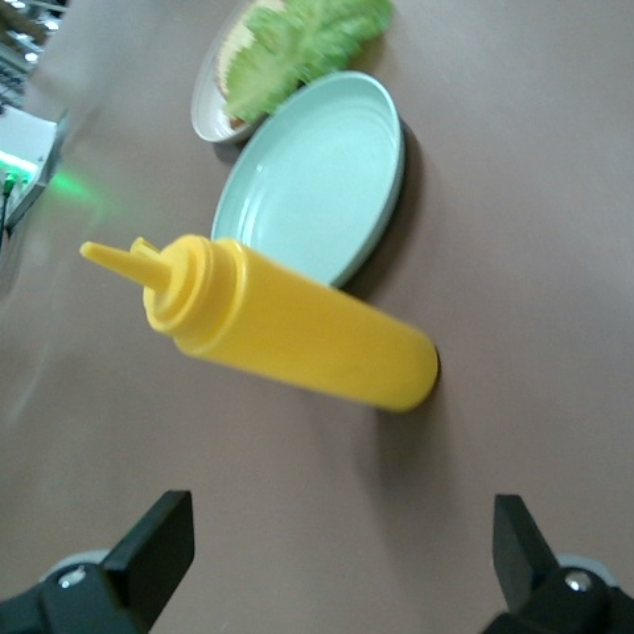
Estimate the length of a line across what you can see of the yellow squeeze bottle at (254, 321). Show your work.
True size ≈ 4.4 cm
Edge pixels: (233, 366), (281, 266)
Size in the image = sqrt((281 - 233)^2 + (366 - 266)^2) = 111 px
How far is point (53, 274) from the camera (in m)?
0.760
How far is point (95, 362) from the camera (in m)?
0.573
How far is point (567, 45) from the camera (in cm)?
29.8
